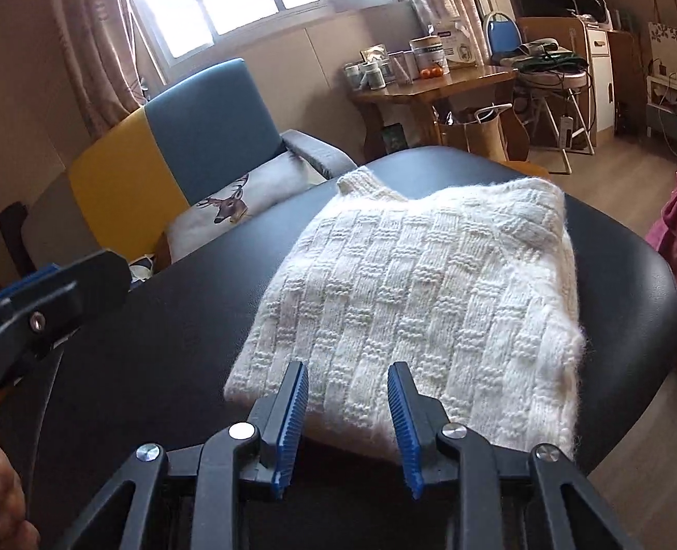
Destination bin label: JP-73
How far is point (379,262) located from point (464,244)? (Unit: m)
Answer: Somewhere around 0.063 m.
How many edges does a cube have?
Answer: Twelve edges
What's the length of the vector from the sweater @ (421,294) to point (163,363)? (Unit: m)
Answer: Approximately 0.326 m.
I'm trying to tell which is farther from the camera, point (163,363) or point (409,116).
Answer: Point (409,116).
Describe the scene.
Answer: A cream knitted garment lies folded on a dark padded surface in front of a two-jawed gripper. Behind it are a blue, yellow and grey chair with a deer cushion and a wooden table holding jars and containers. Light comes in through a curtained window.
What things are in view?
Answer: A knitted garment, a black padded surface, a gripper, a multicoloured chair, a deer cushion, a wooden table with containers, a window and curtains are in view.
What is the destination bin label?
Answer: JP-73
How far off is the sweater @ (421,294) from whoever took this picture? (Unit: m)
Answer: 0.199 m or so.
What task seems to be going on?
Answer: Folding or handling a garment
